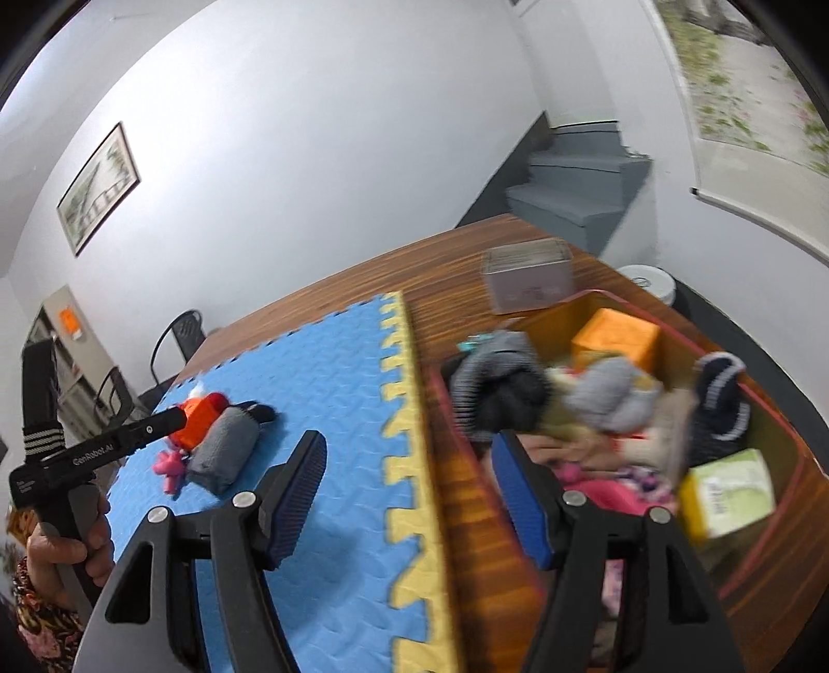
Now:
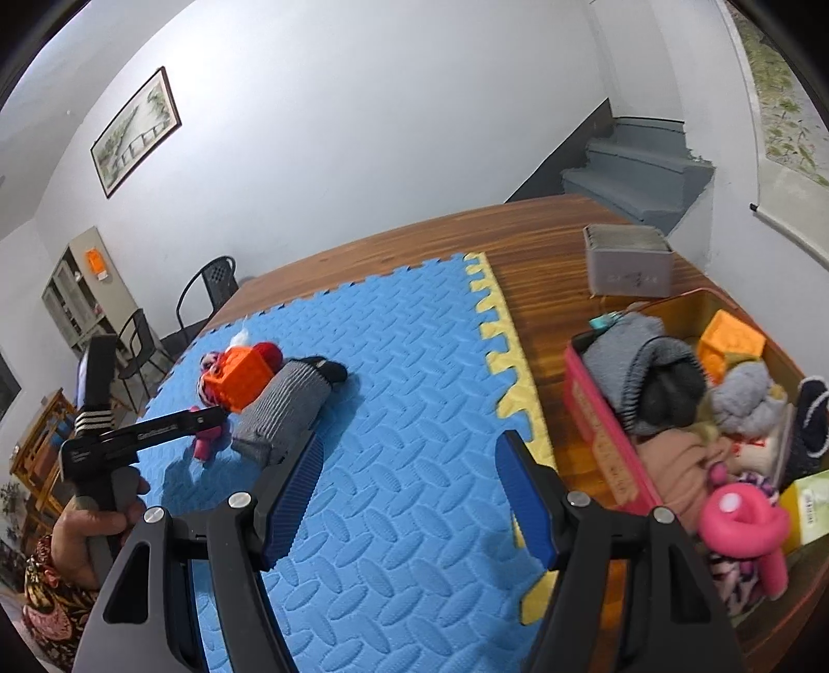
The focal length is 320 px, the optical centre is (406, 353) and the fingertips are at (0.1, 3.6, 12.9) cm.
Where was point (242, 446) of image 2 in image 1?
[195, 477]
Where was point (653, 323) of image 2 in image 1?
[515, 337]
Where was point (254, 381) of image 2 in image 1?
[205, 426]
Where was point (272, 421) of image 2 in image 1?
[213, 455]
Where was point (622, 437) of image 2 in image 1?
[469, 446]
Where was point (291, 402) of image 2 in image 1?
[228, 439]
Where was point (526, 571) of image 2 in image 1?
[399, 563]
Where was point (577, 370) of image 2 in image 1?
[440, 391]
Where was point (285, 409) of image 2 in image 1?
[223, 445]
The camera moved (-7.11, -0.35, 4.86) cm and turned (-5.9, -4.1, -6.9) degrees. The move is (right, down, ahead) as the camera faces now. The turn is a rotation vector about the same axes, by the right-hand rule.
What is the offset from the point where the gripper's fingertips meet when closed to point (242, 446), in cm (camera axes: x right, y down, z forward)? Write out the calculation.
In image 1: (195, 477)
Lens distortion: too large to triangulate
Depth by eye ≈ 21.7 cm
Right of the camera ≈ -12.8 cm
Down from the camera ≈ 7.2 cm
Offset = (right, down, depth) − fingertips = (-12.8, 7.2, 21.7) − (0.1, 3.6, 12.9) = (-12.9, 3.6, 8.8) cm
Between the fingers? no
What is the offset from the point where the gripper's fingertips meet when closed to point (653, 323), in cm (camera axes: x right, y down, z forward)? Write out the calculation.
In image 1: (515, 337)
Lens distortion: too large to triangulate
Depth by eye ≈ 16.8 cm
Right of the camera ≈ 16.7 cm
Down from the camera ≈ -2.0 cm
Offset = (right, down, depth) − fingertips = (16.7, -2.0, 16.8) − (0.1, 3.6, 12.9) = (16.6, -5.6, 3.9) cm
Between the fingers? no
